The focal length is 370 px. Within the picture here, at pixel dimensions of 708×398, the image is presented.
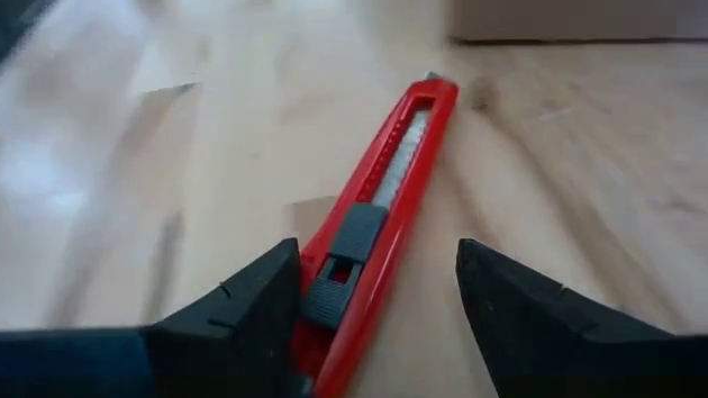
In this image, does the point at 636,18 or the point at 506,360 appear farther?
the point at 636,18

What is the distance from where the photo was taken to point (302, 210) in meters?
0.141

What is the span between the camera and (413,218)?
0.402 feet

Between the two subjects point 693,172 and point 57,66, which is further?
point 57,66

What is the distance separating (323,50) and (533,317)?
0.191 m

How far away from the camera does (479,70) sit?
18.9 centimetres

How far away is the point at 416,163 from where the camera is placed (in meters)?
0.133

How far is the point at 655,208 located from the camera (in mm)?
128

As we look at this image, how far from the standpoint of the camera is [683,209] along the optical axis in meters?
0.127

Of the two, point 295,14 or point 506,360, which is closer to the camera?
point 506,360

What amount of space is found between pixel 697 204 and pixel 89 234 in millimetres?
228

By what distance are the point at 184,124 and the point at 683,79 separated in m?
0.241

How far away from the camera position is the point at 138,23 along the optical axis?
10.43 inches

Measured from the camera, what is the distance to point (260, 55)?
21.9cm

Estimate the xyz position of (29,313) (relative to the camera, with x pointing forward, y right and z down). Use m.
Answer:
(0.124, -0.112, 0.040)

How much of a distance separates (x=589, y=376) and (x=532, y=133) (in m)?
0.121

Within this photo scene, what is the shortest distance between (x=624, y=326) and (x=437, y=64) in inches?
6.45

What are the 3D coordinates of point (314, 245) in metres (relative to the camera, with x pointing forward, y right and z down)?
(0.116, -0.013, 0.015)

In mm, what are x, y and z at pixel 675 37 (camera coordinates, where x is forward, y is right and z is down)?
(190, 168, -84)

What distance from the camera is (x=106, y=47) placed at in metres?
0.245

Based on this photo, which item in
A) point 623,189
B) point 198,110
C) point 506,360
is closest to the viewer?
point 506,360

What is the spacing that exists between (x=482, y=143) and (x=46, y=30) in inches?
12.88

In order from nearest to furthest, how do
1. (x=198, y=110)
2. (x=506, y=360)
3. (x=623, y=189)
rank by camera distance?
(x=506, y=360), (x=623, y=189), (x=198, y=110)
